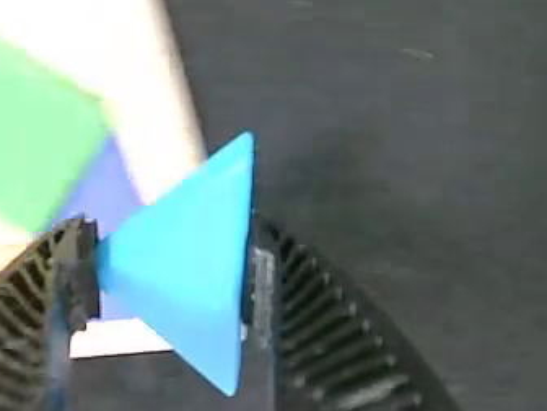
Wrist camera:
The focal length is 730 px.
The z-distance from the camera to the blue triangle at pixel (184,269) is 12.1 cm.
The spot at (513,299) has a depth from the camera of 17.2 cm.
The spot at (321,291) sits 11.4 cm from the camera.
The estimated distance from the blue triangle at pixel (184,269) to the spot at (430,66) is 6.3 cm.
